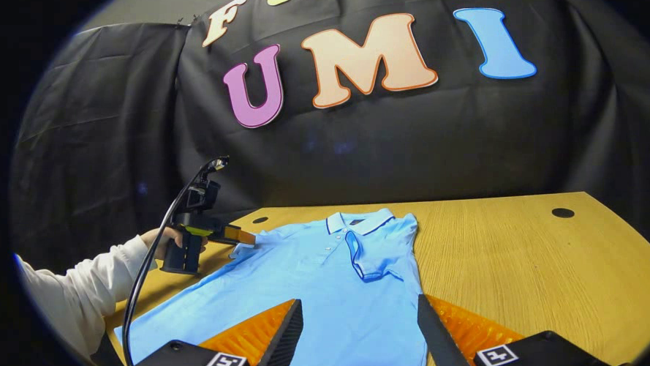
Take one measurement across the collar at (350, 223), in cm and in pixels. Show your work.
Physical span ≈ 14.7 cm
Edges: (327, 226), (388, 220)
Span in the image = √((388 − 327)² + (226 − 220)²) = 61 px
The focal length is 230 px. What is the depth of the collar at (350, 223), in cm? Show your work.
Distance from the camera = focal length × physical span ÷ span in the image = 230 × 14.7 ÷ 61 = 55.4 cm
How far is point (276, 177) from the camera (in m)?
0.790
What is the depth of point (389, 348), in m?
0.189
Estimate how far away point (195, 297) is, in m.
0.299
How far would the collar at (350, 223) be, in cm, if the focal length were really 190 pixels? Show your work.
Distance from the camera = focal length × physical span ÷ span in the image = 190 × 14.7 ÷ 61 = 45.8 cm
